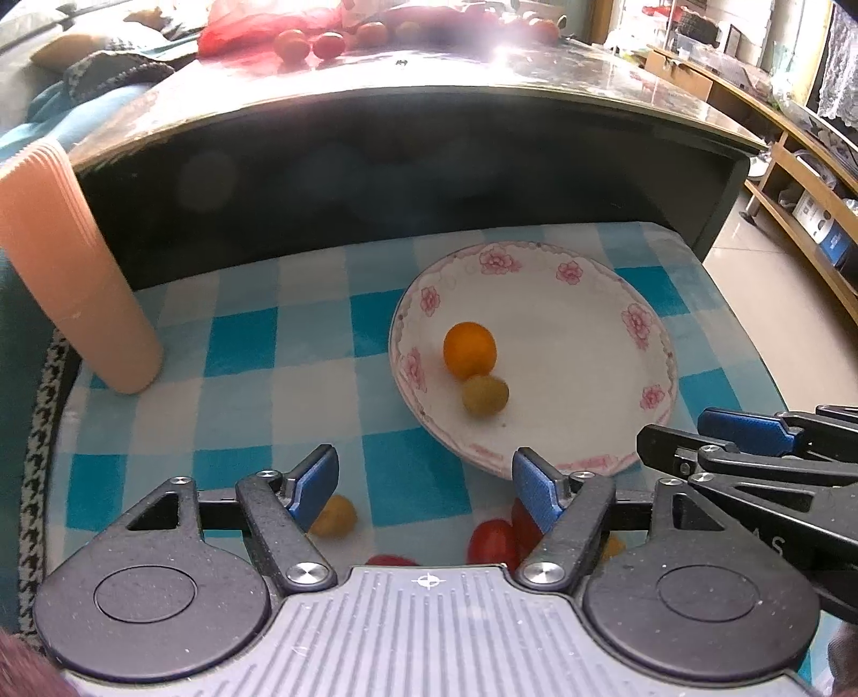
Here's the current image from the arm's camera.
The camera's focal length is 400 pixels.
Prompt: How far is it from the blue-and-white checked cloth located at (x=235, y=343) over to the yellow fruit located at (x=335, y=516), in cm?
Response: Somewhere around 15.5 centimeters.

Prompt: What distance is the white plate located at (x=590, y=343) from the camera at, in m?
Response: About 0.265 meters from the camera.

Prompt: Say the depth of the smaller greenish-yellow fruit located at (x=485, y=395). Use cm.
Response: Around 22.4 centimeters.

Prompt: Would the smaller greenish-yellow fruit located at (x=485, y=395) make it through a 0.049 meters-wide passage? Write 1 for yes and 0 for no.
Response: 1

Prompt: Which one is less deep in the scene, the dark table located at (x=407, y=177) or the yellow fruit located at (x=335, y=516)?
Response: The yellow fruit is nearer.

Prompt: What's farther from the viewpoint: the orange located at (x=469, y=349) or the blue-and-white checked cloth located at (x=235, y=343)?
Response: The blue-and-white checked cloth is the farther one.

